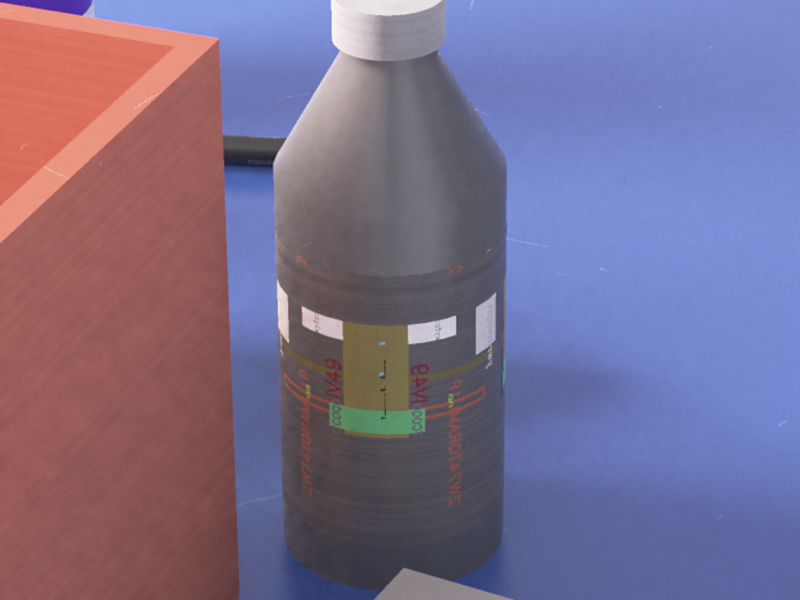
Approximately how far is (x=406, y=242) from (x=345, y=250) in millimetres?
17

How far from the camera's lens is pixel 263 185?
112.2cm

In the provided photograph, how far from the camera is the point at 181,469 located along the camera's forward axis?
0.848m

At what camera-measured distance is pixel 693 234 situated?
42.87 inches

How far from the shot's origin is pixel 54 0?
1.134 meters

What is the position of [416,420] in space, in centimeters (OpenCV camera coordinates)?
(0.4, 3.3, 87.9)

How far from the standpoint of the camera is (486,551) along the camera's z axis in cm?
91.6

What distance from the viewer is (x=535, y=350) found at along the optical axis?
1022 millimetres

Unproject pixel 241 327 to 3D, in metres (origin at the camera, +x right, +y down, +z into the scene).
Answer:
(-0.051, 0.009, 1.036)

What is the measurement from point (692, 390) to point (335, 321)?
172mm

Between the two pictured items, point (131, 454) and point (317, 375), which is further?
point (317, 375)

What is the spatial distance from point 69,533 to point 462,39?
0.477 m

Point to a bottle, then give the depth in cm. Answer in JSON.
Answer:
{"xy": [391, 309], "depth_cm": 86.1}

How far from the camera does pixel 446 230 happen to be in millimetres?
854

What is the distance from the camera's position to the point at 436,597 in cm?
84.5

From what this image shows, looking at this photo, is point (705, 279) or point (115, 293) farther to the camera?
point (705, 279)

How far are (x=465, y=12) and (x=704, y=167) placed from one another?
156 mm
